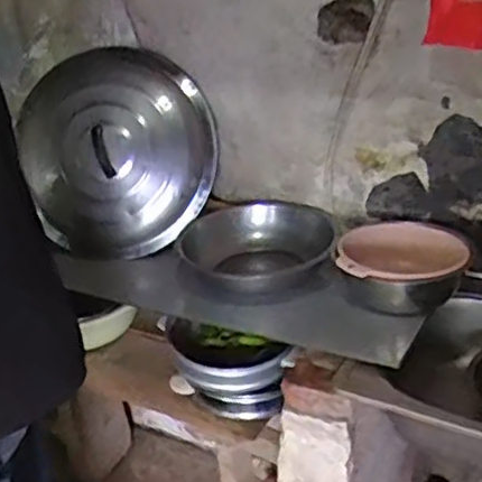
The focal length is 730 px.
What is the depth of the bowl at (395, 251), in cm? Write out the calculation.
Edge pixels: (336, 251), (471, 251)
Actual size ≈ 22.8 cm
Size in the image = 471 - 336 = 135 px
Depth = focal length * actual size / size in the image = 730 * 22.8 / 135 = 123.3 cm
